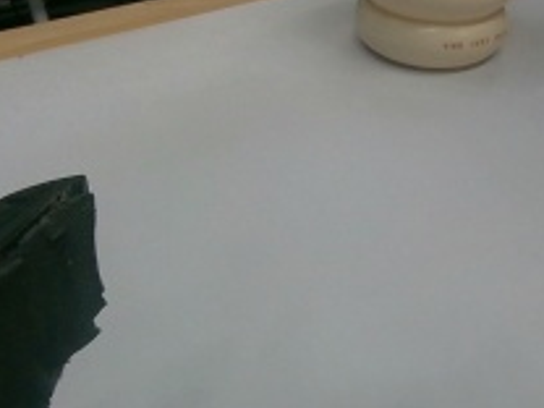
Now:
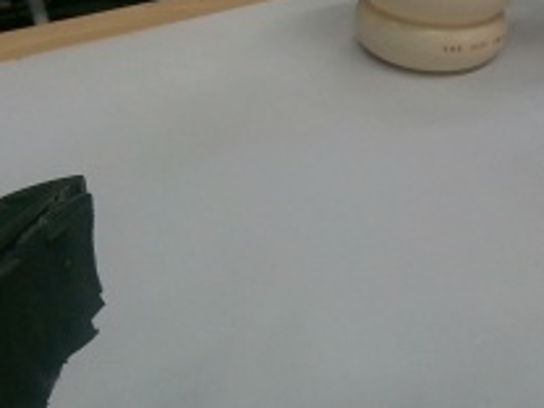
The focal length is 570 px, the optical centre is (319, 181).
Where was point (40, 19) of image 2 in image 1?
[40, 17]
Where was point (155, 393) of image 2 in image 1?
[159, 388]
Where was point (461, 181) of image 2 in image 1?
[462, 177]
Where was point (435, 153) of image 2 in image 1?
[436, 149]
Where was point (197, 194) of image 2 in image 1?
[199, 191]
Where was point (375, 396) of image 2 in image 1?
[377, 390]
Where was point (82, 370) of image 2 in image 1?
[83, 369]
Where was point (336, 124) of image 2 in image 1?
[337, 121]
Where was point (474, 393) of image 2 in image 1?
[476, 387]
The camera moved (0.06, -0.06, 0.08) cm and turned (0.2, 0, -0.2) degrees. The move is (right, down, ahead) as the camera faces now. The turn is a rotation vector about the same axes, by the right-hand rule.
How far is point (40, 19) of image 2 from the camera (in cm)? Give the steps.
Same point in image 1: (40, 17)
Lens distortion: small
With the camera's turn undone = (40, 17) rotated by (-0.2, 0, 0.2) degrees = (41, 18)
Parallax in x = 41 - 40 = 1 px, too small to triangulate
Depth ≈ 158.3 cm
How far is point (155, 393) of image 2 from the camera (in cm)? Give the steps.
Same point in image 1: (159, 388)
Lens distortion: small
With the camera's turn undone = (159, 388) rotated by (-0.2, 0, 0.2) degrees = (158, 390)
Parallax in x = 158 - 155 = 3 px, too small to triangulate
Depth ≈ 19.0 cm
